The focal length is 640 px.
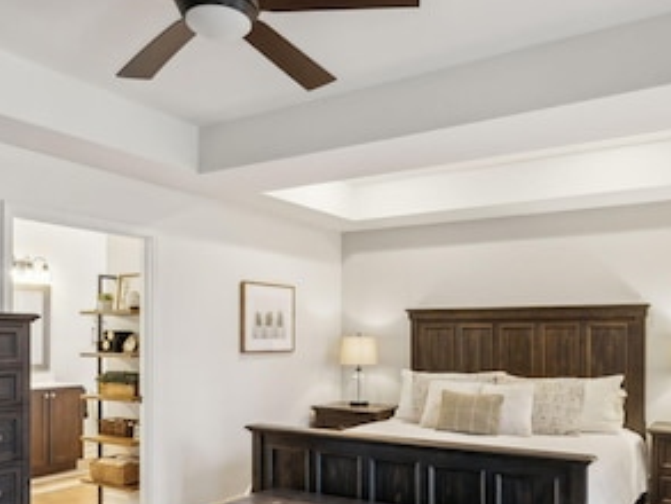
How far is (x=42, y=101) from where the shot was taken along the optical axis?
346 cm

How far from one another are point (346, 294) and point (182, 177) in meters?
2.54

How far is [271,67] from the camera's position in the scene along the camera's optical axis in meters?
3.36

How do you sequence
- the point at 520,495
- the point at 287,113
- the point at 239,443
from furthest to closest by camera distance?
the point at 239,443
the point at 287,113
the point at 520,495

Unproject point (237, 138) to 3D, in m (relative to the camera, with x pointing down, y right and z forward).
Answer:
(-0.68, -0.59, 4.13)

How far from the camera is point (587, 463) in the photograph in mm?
2827

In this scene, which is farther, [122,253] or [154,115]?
[122,253]

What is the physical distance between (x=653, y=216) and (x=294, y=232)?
3036 mm

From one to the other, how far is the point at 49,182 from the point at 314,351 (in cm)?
289

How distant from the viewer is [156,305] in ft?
14.9

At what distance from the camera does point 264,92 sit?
370cm

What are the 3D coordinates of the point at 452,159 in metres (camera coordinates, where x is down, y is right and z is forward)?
(-0.54, 0.71, 3.87)

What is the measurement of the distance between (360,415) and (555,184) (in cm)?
250

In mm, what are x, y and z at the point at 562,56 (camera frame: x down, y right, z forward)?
(-879, 1045, 2971)

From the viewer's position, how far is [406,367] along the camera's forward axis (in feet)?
19.5

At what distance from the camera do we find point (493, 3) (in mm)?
2705

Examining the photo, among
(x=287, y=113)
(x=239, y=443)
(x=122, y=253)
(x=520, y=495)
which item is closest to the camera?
(x=520, y=495)

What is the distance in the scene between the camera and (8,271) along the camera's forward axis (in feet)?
12.2

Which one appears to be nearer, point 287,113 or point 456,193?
point 287,113

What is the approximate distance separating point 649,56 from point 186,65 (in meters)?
2.16

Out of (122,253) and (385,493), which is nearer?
(385,493)

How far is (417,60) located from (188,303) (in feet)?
8.24

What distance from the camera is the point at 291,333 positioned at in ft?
18.9
